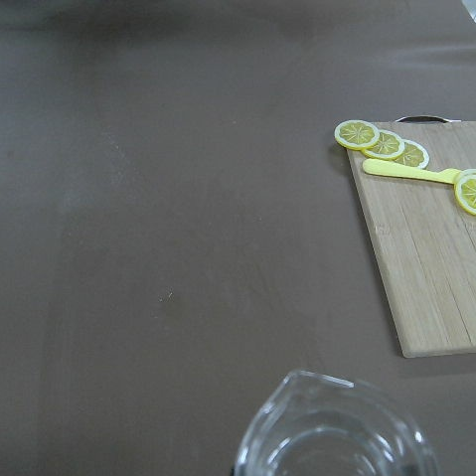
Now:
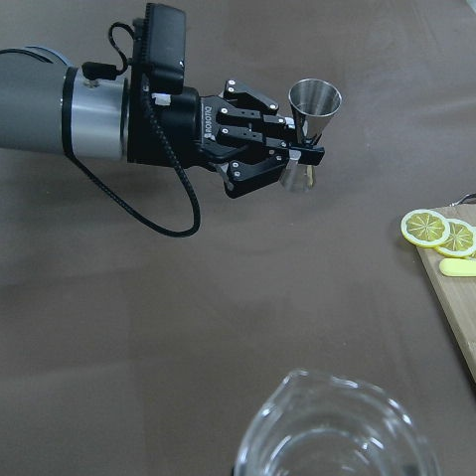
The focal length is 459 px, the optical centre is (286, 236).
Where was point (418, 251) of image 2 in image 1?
[348, 155]
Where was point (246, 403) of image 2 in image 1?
[157, 253]
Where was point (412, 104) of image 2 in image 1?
[371, 45]
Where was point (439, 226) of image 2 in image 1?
[370, 133]
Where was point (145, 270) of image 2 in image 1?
[87, 142]
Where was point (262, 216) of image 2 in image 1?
[208, 113]
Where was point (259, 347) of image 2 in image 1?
[180, 212]
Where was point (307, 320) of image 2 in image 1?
[230, 197]
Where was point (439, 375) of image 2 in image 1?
[345, 253]
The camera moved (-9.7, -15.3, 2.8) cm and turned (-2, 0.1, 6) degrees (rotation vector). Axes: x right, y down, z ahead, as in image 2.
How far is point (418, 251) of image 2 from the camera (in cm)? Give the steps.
Match in image 1: (348, 155)
Lens distortion: small
With the camera's turn undone = (348, 155) rotated by (2, -0.1, -6) degrees = (338, 132)
Shift in y = 132 − 251 = -119 px
Pixels from centre = 132 − 236 = -104 px
Depth = (focal length × move down − pixels from centre × move ahead) ÷ shift = (459 × (-15.3) − (-104) × 2.8) ÷ (-119) = (-7022.7 − (-291.2)) ÷ (-119) = -6731.5 ÷ (-119) = 56.6 cm
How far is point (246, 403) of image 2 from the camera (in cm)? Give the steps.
Match in image 1: (157, 253)
Lens distortion: small
With the camera's turn undone = (157, 253) rotated by (2, -0.1, -6) degrees = (158, 250)
Shift in y = 250 − 403 = -153 px
Pixels from centre = 250 − 236 = 14 px
Depth = (focal length × move down − pixels from centre × move ahead) ÷ shift = (459 × (-15.3) − 14 × 2.8) ÷ (-153) = (-7022.7 − 39.2) ÷ (-153) = -7061.9 ÷ (-153) = 46.2 cm
